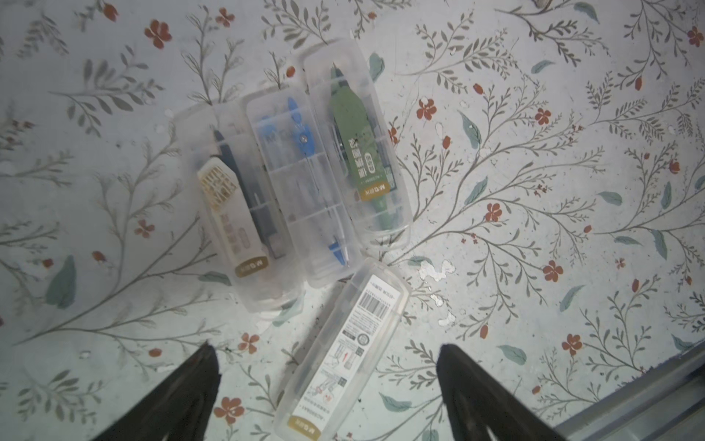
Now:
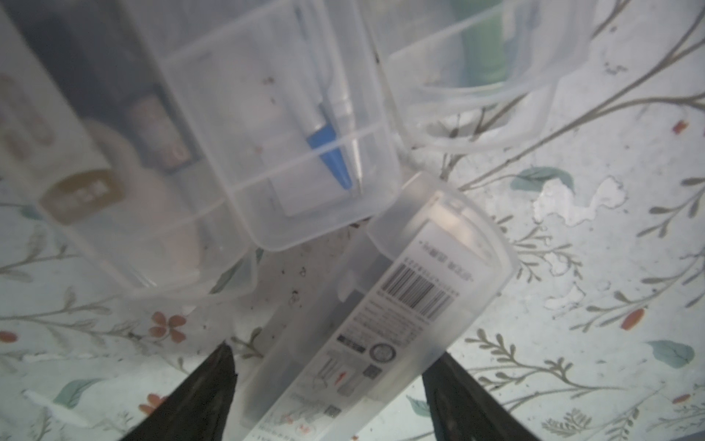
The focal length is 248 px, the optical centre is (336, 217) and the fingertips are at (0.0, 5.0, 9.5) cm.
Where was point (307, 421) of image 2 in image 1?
[329, 390]
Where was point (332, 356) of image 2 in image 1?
[340, 343]
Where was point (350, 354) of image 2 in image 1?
[349, 341]
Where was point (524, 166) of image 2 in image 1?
[410, 255]
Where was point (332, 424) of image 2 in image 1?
[343, 391]
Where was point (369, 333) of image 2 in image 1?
[356, 328]
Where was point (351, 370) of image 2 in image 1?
[350, 351]
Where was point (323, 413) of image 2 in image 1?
[338, 384]
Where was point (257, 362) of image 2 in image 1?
[293, 367]
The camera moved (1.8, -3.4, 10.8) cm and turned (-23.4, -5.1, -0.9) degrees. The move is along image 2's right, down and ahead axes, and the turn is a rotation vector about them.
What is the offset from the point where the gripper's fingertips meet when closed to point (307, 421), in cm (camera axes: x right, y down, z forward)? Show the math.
Match in image 1: (329, 390)
Lens distortion: small
Corrected for the turn = (329, 390) rotated by (23.4, 5.1, 0.9) degrees = (349, 268)
Shift in y = 268 − 421 = -153 px
Pixels from centre = 268 − 217 = 51 px
Depth = (focal length × move down − pixels from centre × move ahead) ÷ shift = (248 × (-3.4) − 51 × 10.8) ÷ (-153) = (-843.2 − 550.8) ÷ (-153) = -1394 ÷ (-153) = 9.1 cm
Right of the camera ≈ -1.0 cm
Down from the camera ≈ 7.0 cm
Offset = (right, down, depth) − fingertips = (-1.0, 7.0, 9.1) − (0.0, 5.0, 9.5) = (-1.0, 2.0, -0.4) cm
Would the fingertips close on that exact spot? maybe
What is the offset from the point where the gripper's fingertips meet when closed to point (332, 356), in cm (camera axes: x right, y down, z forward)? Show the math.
Match in image 1: (340, 343)
Lens distortion: small
Corrected for the turn = (340, 343) rotated by (23.4, 5.1, 0.9) degrees = (360, 233)
Shift in y = 233 − 356 = -123 px
Pixels from centre = 233 − 217 = 16 px
Depth = (focal length × move down − pixels from centre × move ahead) ÷ shift = (248 × (-3.4) − 16 × 10.8) ÷ (-123) = (-843.2 − 172.8) ÷ (-123) = -1016 ÷ (-123) = 8.3 cm
Right of the camera ≈ -0.1 cm
Down from the camera ≈ 4.4 cm
Offset = (right, down, depth) − fingertips = (-0.1, 4.4, 8.3) − (0.0, 5.0, 9.5) = (-0.1, -0.6, -1.2) cm
Would the fingertips close on that exact spot? maybe
